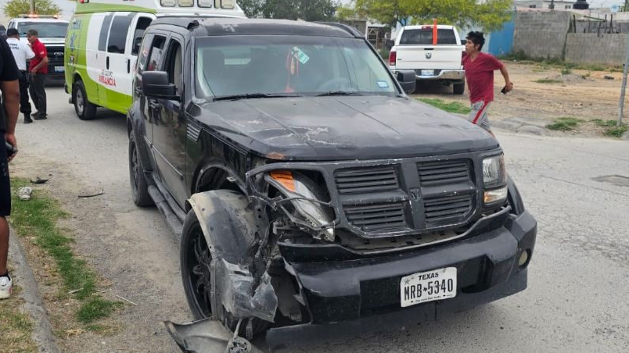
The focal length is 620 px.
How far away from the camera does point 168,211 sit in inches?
196

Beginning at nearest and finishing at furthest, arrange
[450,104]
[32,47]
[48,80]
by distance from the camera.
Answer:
[32,47], [450,104], [48,80]

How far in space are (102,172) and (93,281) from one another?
3798 mm

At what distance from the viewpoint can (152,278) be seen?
473cm

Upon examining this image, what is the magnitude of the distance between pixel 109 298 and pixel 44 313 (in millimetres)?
550

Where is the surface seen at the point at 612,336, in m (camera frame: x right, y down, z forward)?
(1.85, 1.00, 3.94)

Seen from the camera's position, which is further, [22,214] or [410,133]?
[22,214]

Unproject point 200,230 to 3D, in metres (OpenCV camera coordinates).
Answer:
(-0.68, 0.32, 3.67)

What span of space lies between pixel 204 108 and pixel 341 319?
189cm

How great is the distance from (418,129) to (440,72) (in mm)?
14280

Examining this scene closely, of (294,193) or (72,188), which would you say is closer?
(294,193)

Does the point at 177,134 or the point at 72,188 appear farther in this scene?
the point at 72,188

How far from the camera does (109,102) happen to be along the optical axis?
35.3 feet

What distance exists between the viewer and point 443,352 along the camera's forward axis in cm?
371

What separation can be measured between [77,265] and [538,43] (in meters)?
39.4

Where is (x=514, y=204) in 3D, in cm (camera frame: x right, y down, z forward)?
(124, 17, 390)

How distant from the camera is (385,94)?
4926mm

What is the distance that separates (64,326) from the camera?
3.88 meters

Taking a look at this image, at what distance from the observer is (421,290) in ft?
10.5

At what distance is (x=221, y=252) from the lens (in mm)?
3187

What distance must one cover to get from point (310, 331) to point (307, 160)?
86 cm

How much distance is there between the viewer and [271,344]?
3.04 metres

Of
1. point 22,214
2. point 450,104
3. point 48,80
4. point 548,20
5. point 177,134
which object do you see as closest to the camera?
point 177,134
